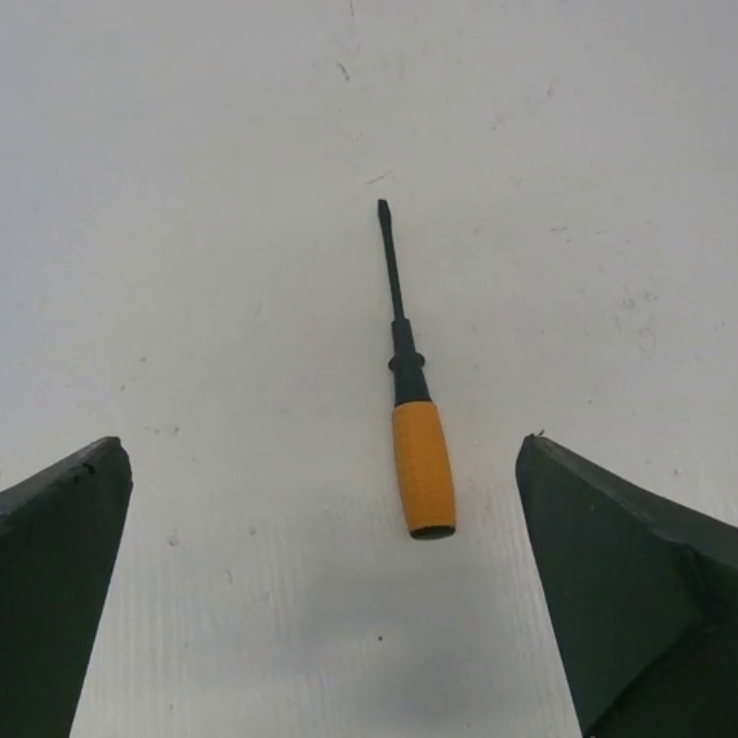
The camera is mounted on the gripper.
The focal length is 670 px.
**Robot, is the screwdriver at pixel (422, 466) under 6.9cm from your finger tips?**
No.

